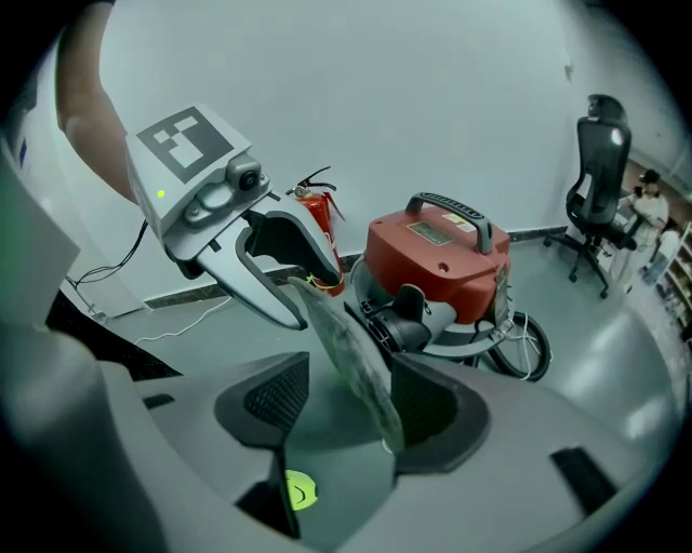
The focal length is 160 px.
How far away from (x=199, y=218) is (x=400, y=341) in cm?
20.5

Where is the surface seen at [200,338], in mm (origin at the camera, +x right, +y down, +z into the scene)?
(-670, 302, 576)

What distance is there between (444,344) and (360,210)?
0.545 metres

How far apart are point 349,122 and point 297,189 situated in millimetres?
277

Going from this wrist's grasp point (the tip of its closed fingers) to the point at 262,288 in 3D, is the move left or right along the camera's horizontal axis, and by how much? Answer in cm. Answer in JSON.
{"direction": "left", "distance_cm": 5.5}

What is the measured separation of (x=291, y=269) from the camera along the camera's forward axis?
74.5cm

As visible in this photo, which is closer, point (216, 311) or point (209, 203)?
point (209, 203)

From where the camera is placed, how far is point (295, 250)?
0.168m

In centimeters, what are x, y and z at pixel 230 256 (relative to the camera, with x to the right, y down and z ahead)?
(-8.4, -1.2, 10.5)

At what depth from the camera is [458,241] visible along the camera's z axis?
0.627 ft

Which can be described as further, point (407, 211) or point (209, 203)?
point (407, 211)

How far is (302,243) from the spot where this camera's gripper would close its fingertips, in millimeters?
105

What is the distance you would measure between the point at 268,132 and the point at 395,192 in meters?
0.491

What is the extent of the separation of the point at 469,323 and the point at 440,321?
5.7cm

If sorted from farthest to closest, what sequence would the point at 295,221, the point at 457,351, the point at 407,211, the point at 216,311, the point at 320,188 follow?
the point at 216,311
the point at 320,188
the point at 407,211
the point at 457,351
the point at 295,221

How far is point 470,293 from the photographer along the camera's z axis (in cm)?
15.7

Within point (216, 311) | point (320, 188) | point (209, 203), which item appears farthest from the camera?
point (216, 311)

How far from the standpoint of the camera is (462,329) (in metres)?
0.179

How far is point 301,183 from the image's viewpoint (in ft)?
1.436

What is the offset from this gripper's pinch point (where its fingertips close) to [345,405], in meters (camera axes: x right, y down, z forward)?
(0.007, 0.329, 0.288)

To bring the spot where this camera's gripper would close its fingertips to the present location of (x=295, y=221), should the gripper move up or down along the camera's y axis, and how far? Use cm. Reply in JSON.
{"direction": "up", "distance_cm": 10.3}

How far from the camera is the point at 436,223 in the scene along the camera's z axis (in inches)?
9.12

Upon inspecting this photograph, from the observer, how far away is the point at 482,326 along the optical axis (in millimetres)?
177

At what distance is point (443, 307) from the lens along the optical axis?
6.72 inches

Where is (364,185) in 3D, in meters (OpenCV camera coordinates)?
(0.071, -0.321, 0.548)

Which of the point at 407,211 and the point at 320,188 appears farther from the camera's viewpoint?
the point at 320,188

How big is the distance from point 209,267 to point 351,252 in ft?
2.171
